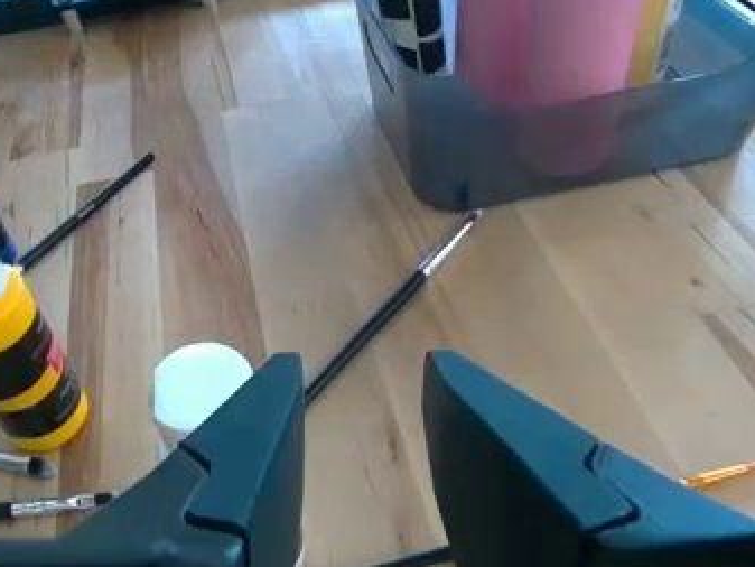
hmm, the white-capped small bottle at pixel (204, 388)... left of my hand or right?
left
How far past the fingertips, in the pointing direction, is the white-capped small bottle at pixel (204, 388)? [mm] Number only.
61
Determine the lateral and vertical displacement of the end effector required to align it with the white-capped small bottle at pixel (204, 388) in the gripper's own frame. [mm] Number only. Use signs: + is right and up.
(-36, -39)
